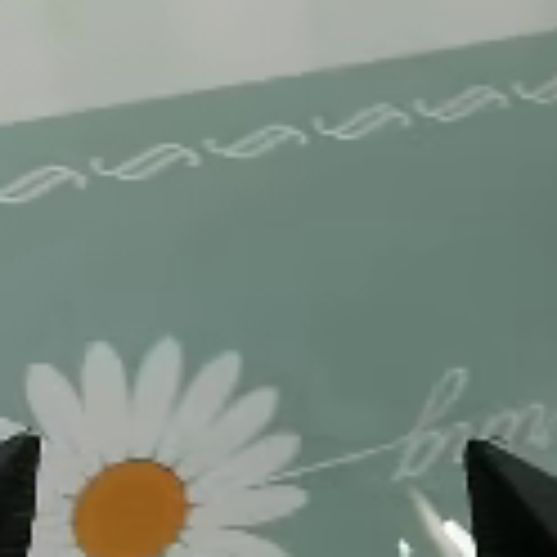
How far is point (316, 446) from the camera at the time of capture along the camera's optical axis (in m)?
0.367

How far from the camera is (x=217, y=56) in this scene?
32.5 centimetres

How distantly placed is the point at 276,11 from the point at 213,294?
0.292ft

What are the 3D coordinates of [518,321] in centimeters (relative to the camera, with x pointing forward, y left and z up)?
(38.1, -8.5, -1.5)

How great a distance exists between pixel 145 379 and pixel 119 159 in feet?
0.231

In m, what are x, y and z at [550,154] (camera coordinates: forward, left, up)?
(0.369, -0.092, 0.042)

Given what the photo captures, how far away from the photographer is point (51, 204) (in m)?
0.320

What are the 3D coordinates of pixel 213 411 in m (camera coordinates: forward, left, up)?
(0.351, 0.021, -0.043)

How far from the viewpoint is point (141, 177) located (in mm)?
326

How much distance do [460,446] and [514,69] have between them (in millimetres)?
133

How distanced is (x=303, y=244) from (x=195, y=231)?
0.036 m

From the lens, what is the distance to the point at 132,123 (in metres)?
0.322

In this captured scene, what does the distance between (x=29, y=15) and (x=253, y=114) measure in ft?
0.238

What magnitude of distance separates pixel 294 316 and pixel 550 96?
4.45 inches

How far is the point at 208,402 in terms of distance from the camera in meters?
0.350

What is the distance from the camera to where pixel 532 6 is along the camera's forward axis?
0.352 meters

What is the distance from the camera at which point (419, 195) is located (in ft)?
1.173

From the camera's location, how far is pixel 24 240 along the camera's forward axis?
0.320 m
